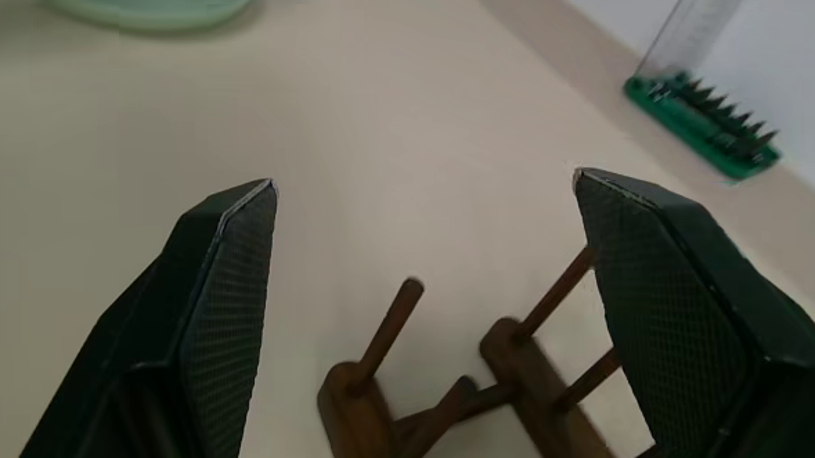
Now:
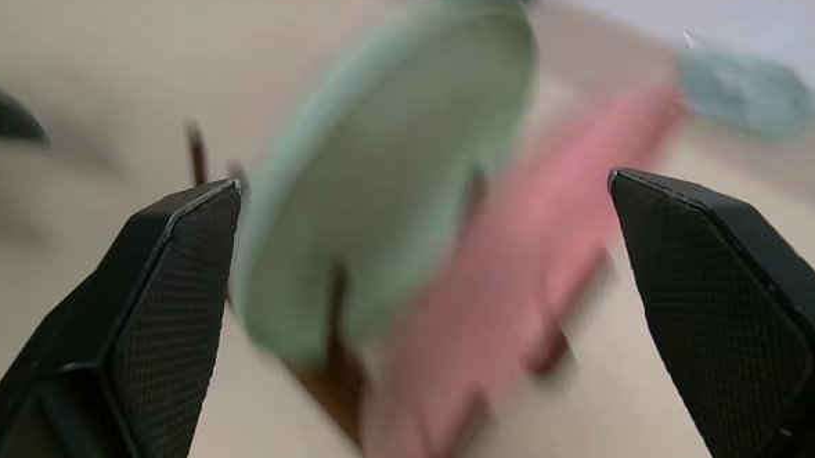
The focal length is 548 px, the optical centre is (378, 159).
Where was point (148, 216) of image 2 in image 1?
on the gripper
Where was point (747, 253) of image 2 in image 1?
on the gripper
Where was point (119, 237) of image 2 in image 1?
on the gripper
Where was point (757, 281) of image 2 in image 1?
on the gripper
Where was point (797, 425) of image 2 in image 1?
on the gripper
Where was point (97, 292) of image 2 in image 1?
on the gripper
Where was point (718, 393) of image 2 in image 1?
on the gripper
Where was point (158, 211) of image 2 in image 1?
on the gripper
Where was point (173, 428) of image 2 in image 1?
on the gripper
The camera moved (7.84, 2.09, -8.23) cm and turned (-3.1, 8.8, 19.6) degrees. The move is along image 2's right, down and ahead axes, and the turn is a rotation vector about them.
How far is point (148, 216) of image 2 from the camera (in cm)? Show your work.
In image 1: it moves with the camera, so can't triangulate
Depth by eye ≈ 7.5 cm
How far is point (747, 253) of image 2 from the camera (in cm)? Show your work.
In image 1: it moves with the camera, so can't triangulate
Depth by eye ≈ 6.7 cm
